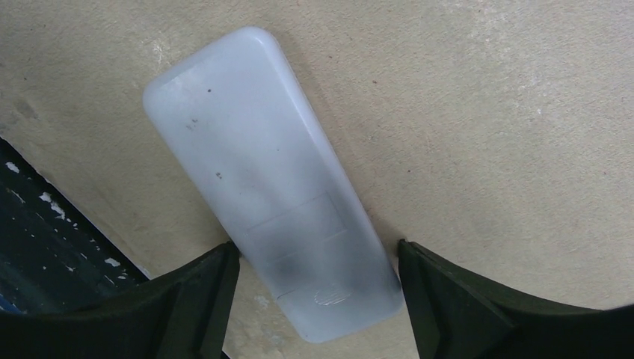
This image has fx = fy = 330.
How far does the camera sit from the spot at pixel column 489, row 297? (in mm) I'd say 77mm.
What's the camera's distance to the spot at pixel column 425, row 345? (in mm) Roughly 112mm.
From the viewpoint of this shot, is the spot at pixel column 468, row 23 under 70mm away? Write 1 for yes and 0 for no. 0
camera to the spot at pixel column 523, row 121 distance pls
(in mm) Roughly 133mm from the viewpoint.
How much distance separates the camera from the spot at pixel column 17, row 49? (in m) Somewhere near 0.125m.
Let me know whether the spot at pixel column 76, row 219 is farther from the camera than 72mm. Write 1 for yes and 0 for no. 1
